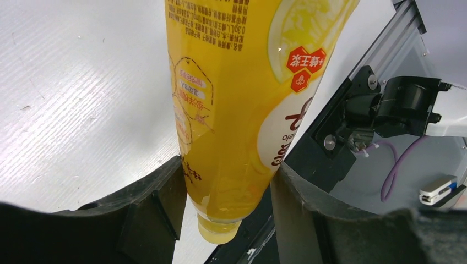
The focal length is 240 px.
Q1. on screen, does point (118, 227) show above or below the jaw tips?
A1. below

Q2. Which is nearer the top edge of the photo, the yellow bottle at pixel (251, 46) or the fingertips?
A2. the yellow bottle at pixel (251, 46)

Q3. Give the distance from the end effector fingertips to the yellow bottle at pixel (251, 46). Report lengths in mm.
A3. 94

